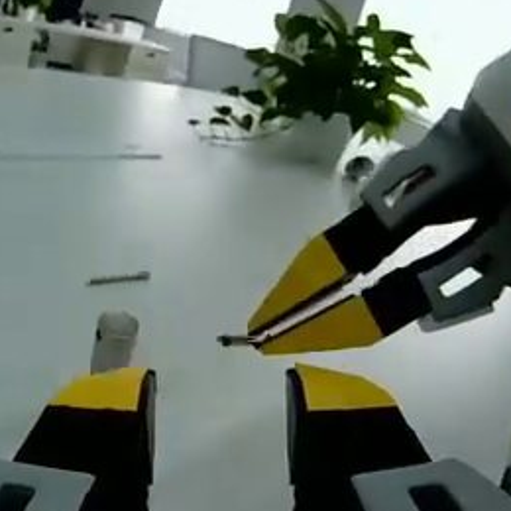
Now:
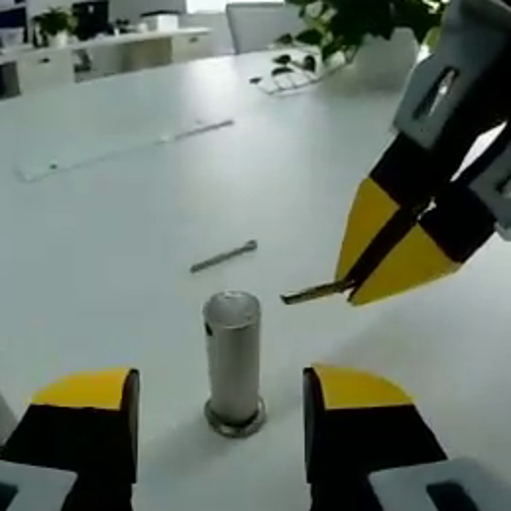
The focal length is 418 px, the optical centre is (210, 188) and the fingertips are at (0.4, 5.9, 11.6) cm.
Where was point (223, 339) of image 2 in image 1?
[108, 345]
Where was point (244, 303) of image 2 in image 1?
[128, 322]
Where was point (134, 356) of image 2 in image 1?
[32, 341]
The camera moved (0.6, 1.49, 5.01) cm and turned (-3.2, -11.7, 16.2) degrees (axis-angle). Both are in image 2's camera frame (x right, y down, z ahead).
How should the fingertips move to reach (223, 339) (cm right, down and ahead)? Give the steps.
Same point in image 1: (108, 345)
Lens distortion: too large to triangulate
Estimated depth: about 13.1 cm
Right of the camera: about 0.4 cm
Down from the camera: about 4.9 cm
From the fingertips = (right, down, depth) - fingertips = (0.4, 4.9, 13.1) - (0.4, 5.9, 11.6) = (0.0, -1.0, 1.5) cm
Between the fingers? no
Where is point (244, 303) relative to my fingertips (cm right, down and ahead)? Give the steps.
Same point in image 1: (128, 322)
Lens distortion: small
Without the rotation = (128, 322) rotated by (3.2, 11.7, -16.2) degrees = (250, 301)
Shift in x = 250 - 244 = 6 px, too small to triangulate
Estimated depth: about 13.7 cm
Right of the camera = (x - centre x) * depth / focal length = (244 - 210) * 13.7 / 418 = 1.1 cm
Down from the camera = (y - centre y) * depth / focal length = (303 - 188) * 13.7 / 418 = 3.8 cm
From the fingertips = (right, down, depth) - fingertips = (1.1, 3.8, 13.7) - (0.4, 5.9, 11.6) = (0.7, -2.1, 2.1) cm
Between the fingers? no
